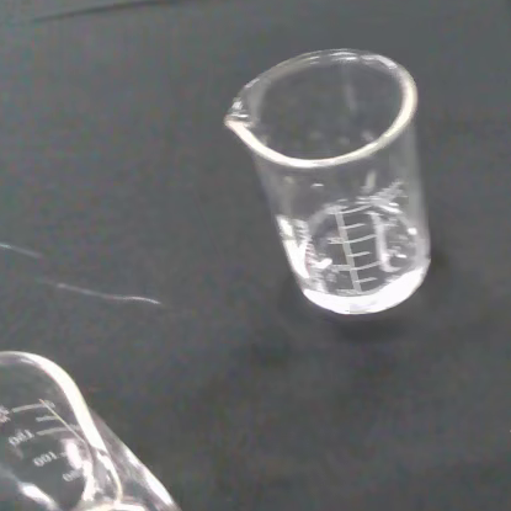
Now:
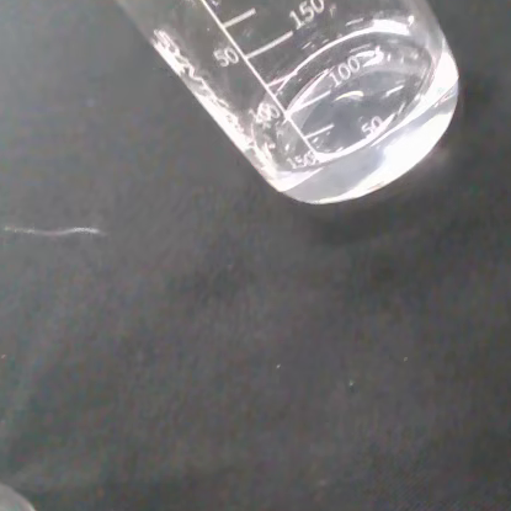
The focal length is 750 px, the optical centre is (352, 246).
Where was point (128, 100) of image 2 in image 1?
[157, 197]
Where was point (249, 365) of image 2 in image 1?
[306, 412]
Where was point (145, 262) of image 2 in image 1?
[208, 333]
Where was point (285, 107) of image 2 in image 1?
[344, 264]
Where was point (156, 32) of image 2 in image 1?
[290, 219]
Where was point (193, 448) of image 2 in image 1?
[277, 461]
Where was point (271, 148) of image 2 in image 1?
[325, 281]
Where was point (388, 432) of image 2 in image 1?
[403, 457]
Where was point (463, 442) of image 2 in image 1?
[446, 464]
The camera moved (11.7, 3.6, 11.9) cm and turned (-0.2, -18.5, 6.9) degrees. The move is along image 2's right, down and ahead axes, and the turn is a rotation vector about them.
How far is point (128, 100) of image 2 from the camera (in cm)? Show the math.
Same point in image 1: (157, 197)
Lens distortion: small
Corrected for the turn = (157, 197) rotated by (0.2, 18.5, -6.9) degrees = (398, 205)
Parallax in x = 398 - 128 = 270 px
Pixels from centre = 398 - 352 = 46 px
Depth = (focal length · move right - pixels from centre · move ahead) / parallax = (750 · 11.7 - 46 · 11.9) / 270 = (8775 - 547.4) / 270 = 8227.6 / 270 = 30.5 cm
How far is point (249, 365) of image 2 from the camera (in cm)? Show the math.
Same point in image 1: (306, 412)
Lens distortion: small
Corrected for the turn = (306, 412) rotated by (0.2, 18.5, -6.9) degrees = (574, 405)
Parallax in x = 574 - 249 = 325 px
Pixels from centre = 574 - 352 = 222 px
Depth = (focal length · move right - pixels from centre · move ahead) / parallax = (750 · 11.7 - 222 · 11.9) / 325 = (8775 - 2641.8) / 325 = 6133.2 / 325 = 18.9 cm
